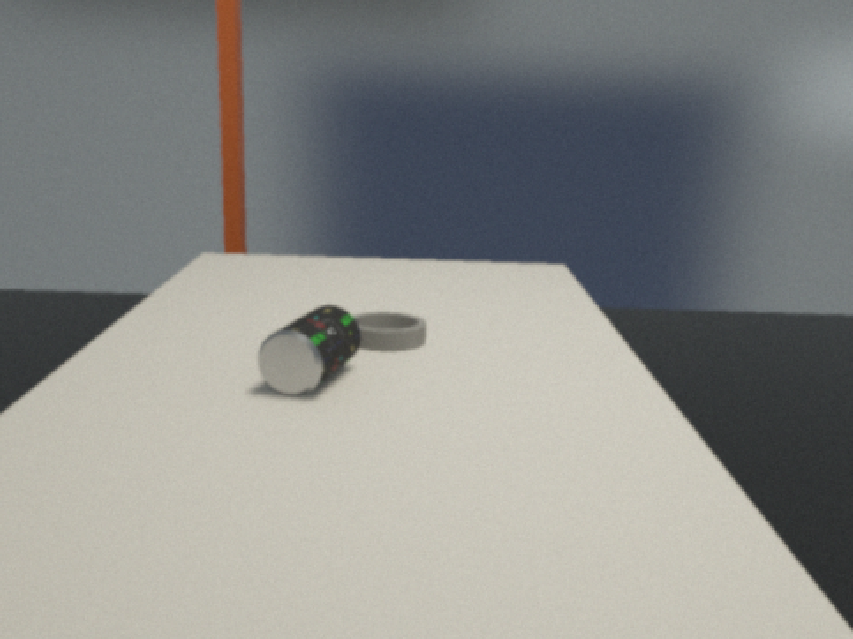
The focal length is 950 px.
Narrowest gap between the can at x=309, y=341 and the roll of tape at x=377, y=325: 2.5 in
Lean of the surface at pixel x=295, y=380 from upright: 0°
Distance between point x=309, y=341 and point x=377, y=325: 10.5 in
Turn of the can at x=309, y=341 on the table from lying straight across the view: 75°
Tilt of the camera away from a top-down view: 76°
